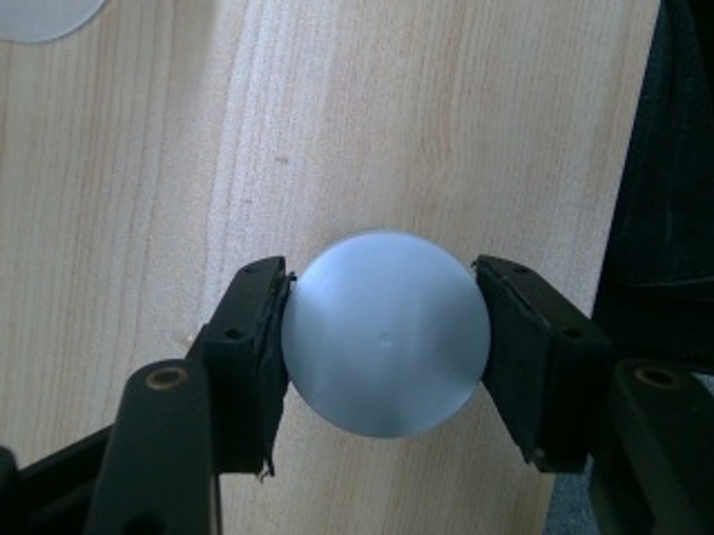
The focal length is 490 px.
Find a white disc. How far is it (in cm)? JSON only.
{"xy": [384, 324], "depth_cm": 8.4}
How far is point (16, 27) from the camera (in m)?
0.142
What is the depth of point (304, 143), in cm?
14.3
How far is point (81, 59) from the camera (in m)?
0.143
